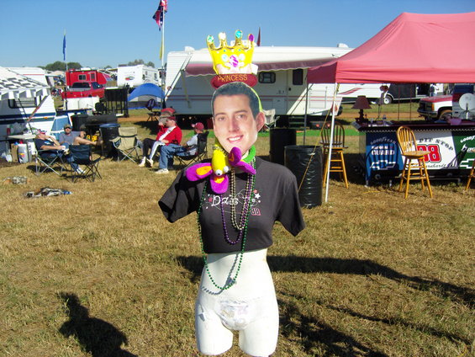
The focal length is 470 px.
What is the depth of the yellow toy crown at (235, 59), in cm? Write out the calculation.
Endpoints: (238, 29), (238, 82)
True span: about 19.3 cm
Span in the image = 82 - 29 = 53 px
Depth = focal length * true span / span in the image = 470 * 19.3 / 53 = 171.2 cm
